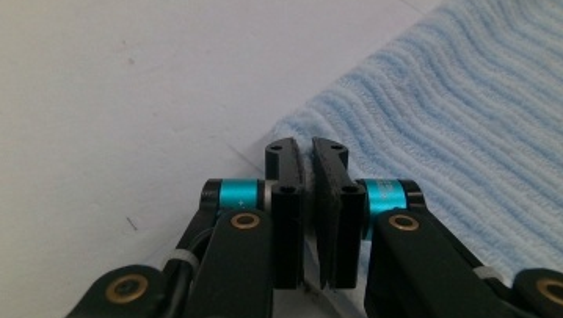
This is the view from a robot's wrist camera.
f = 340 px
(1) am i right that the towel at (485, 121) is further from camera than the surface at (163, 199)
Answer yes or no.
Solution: Yes
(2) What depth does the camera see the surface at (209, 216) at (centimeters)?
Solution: 7.9
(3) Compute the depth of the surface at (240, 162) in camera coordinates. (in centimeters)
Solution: 12.3
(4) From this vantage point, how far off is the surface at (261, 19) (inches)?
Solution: 6.6
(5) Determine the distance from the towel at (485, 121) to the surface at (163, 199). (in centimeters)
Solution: 13.3
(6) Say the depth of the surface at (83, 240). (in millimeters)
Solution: 99
